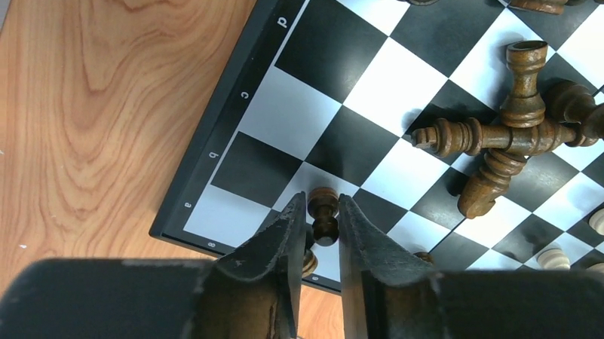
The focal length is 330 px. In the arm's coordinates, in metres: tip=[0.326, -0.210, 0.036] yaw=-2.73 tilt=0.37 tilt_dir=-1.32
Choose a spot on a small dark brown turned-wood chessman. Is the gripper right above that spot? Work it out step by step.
Small dark brown turned-wood chessman: pixel (576, 122)
Spot straight below the gripper: (322, 199)
Error right in the image: about 0.104 m
Error up in the image: about 0.040 m
Image right, in the arm's axes = (cos(yaw), sin(yaw)) = (cos(-2.73), sin(-2.73)) = (-0.916, -0.400)
Image up, in the arm's axes = (-sin(yaw), cos(yaw)) = (0.400, -0.916)
Move = error right * image right + error up * image up = 0.104 * (-0.916, -0.400) + 0.040 * (0.400, -0.916) = (-0.079, -0.078) m
Target = tip + move = (0.326, -0.210) + (-0.079, -0.078) = (0.247, -0.288) m
Length of the move = sqrt((-0.079)^2 + (-0.078)^2) = 0.111 m
Lined up (within 0.02 m)? 0.111 >= 0.02, so no
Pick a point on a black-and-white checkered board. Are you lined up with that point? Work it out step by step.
Black-and-white checkered board: pixel (384, 64)
Spot straight below the gripper: (322, 199)
Error right in the image: about 0.024 m
Error up in the image: about 0.059 m
Image right, in the arm's axes = (cos(yaw), sin(yaw)) = (cos(-2.73), sin(-2.73)) = (-0.916, -0.400)
Image up, in the arm's axes = (-sin(yaw), cos(yaw)) = (0.400, -0.916)
Move = error right * image right + error up * image up = 0.024 * (-0.916, -0.400) + 0.059 * (0.400, -0.916) = (0.002, -0.064) m
Target = tip + move = (0.326, -0.210) + (0.002, -0.064) = (0.328, -0.274) m
Length of the move = sqrt(0.002^2 + (-0.064)^2) = 0.064 m
Lined up (within 0.02 m)? 0.064 >= 0.02, so no
